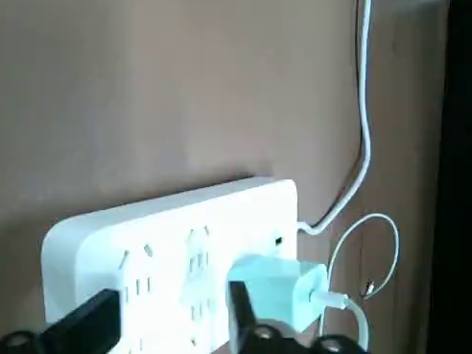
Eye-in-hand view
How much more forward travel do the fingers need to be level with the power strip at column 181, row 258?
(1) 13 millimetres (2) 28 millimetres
(2)
